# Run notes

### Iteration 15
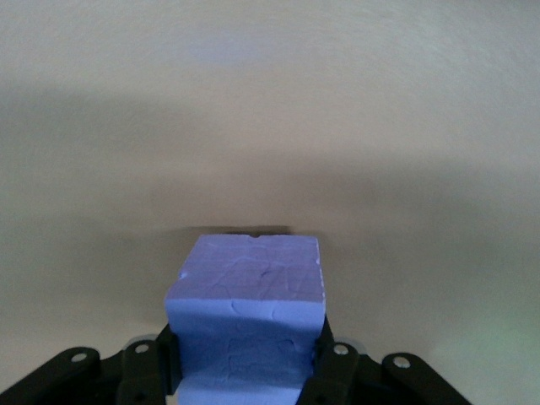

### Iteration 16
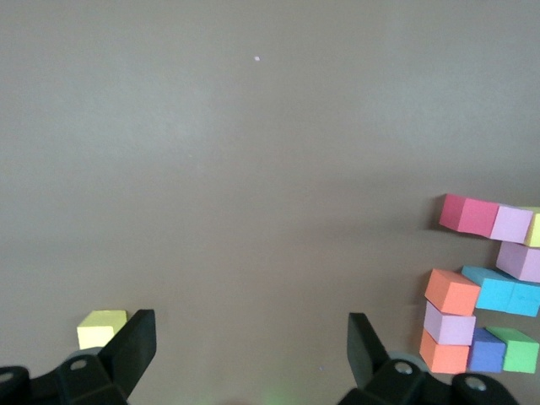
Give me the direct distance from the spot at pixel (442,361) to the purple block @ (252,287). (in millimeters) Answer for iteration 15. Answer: 193 mm
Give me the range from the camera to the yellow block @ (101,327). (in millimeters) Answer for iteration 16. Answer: 578 mm
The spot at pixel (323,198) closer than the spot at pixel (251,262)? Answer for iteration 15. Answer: Nope
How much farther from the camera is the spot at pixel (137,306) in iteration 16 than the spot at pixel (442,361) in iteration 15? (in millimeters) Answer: 394 mm
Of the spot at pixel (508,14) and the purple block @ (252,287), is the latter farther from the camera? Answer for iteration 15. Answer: Nope
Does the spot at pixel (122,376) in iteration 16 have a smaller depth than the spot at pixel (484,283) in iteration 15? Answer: Yep
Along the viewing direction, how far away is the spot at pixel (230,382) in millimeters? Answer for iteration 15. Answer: 129 mm
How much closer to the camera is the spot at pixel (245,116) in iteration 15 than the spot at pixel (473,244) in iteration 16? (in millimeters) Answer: 470 mm
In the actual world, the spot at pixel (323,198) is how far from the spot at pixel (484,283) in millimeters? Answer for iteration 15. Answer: 128 mm
